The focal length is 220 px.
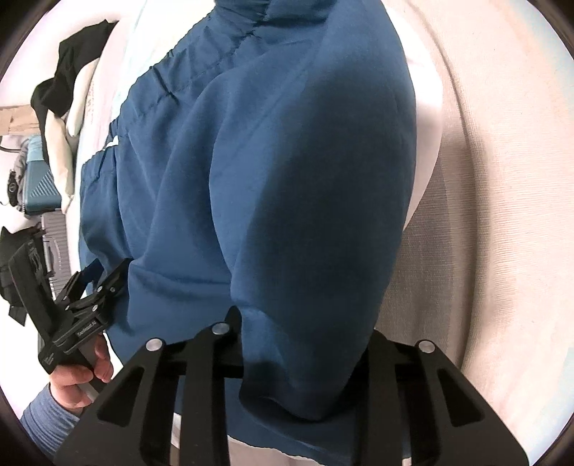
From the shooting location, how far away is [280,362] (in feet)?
0.205

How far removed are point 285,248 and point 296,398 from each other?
0.051m

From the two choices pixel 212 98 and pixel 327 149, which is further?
pixel 212 98

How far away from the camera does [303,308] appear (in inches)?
2.46

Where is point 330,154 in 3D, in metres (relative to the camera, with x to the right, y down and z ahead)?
(0.011, -0.024, 0.062)

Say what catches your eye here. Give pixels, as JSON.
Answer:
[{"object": "teal case", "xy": [38, 190]}, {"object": "white garment", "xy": [427, 118]}, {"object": "trousers", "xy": [273, 161]}]

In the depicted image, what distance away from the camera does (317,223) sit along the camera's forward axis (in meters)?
0.063

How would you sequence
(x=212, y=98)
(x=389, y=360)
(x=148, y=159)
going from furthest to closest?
(x=148, y=159)
(x=212, y=98)
(x=389, y=360)

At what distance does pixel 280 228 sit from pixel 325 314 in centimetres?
2.9

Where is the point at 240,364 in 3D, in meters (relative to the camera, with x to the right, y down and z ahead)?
(-0.017, 0.043, 0.061)

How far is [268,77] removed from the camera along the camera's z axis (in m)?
0.093

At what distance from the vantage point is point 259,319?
0.220ft

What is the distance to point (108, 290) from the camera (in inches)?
6.71

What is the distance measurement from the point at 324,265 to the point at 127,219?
19.0 cm

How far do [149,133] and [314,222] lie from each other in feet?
0.511

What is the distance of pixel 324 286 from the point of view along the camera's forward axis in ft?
0.207

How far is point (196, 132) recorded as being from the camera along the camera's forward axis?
11.0cm
